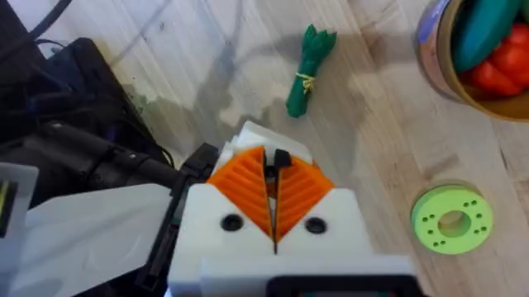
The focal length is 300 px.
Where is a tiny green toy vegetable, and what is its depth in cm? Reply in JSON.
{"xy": [307, 69], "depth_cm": 33.2}
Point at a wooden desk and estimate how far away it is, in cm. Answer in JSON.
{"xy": [380, 148], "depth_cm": 36.9}
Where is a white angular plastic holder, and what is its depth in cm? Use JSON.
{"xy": [264, 135], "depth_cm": 20.1}
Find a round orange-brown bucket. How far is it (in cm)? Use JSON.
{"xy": [449, 68], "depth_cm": 24.5}
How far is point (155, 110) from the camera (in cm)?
38.9
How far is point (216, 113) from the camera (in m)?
0.381
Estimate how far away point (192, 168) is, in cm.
20.7
